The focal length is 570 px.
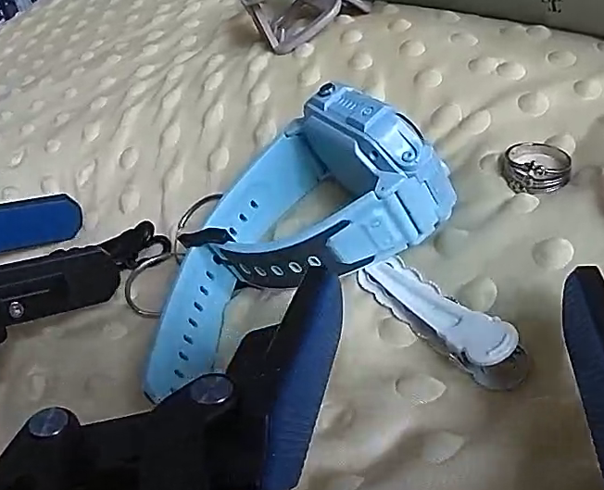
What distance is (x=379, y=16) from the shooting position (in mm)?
240

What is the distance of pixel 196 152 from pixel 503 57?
123 millimetres

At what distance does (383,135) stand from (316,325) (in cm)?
6.0

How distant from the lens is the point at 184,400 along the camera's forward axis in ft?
0.275

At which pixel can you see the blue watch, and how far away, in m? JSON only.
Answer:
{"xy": [340, 223], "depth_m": 0.144}

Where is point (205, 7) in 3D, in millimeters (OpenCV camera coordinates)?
(-62, -134, 311)

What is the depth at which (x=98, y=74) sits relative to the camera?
280mm

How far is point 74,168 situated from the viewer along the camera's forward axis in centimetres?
23.3

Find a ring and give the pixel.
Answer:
(534, 168)

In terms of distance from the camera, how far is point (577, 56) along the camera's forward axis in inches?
7.32

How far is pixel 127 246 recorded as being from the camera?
19.7cm

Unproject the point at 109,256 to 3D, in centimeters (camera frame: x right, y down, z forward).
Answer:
(-6.3, 0.6, 18.0)

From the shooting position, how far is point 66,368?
6.52 inches

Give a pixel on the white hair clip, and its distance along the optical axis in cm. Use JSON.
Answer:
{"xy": [451, 325], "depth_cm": 13.0}

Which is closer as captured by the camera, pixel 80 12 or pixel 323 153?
pixel 323 153

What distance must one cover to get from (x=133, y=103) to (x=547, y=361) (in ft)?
0.671

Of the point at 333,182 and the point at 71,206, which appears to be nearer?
the point at 333,182

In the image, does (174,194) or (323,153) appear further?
(174,194)

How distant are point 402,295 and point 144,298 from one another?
0.281 feet

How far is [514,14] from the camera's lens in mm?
208
